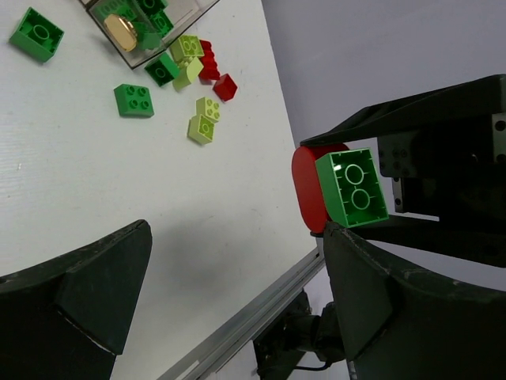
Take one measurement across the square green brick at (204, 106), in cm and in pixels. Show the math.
Real span ~ 3.8 cm
Endpoints: (196, 103), (219, 113)
Apparent span = sqrt((219 - 196)**2 + (113 - 103)**2) = 25 px
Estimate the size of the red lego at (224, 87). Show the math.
Real span ~ 3.7 cm
Endpoints: (218, 79), (232, 97)
Apparent span = sqrt((232 - 218)**2 + (97 - 79)**2) = 23 px
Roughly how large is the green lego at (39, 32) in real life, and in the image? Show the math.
Real span ~ 3.7 cm
Endpoints: (27, 53), (48, 20)
Apparent span = sqrt((48 - 27)**2 + (53 - 20)**2) = 39 px
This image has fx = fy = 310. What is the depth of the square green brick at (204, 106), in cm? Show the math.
Depth = focal length * real span / apparent span = 310 * 3.8 / 25 = 47.1 cm
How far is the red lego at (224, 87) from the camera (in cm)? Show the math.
Depth = focal length * real span / apparent span = 310 * 3.7 / 23 = 49.9 cm
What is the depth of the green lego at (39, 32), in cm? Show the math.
Depth = focal length * real span / apparent span = 310 * 3.7 / 39 = 29.4 cm
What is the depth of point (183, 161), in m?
0.440
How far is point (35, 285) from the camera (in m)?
0.072
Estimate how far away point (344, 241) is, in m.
0.116
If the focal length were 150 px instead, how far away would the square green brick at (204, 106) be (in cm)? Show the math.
Depth = focal length * real span / apparent span = 150 * 3.8 / 25 = 22.8 cm
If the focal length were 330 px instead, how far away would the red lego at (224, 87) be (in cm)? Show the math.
Depth = focal length * real span / apparent span = 330 * 3.7 / 23 = 53.1 cm
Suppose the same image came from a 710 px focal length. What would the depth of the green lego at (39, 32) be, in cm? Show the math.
Depth = focal length * real span / apparent span = 710 * 3.7 / 39 = 67.4 cm
